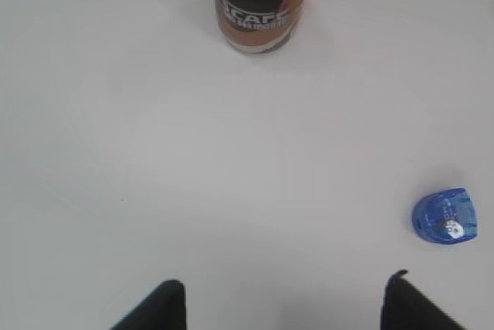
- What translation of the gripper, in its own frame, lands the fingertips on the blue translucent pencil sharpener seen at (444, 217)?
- Shift 11.0 centimetres right, 5.3 centimetres down and 18.0 centimetres forward.
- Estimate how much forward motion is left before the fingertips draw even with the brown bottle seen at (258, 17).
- Approx. 17.9 centimetres.
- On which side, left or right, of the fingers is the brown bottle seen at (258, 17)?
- Should be left.
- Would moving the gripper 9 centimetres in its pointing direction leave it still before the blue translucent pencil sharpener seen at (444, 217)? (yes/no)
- Yes
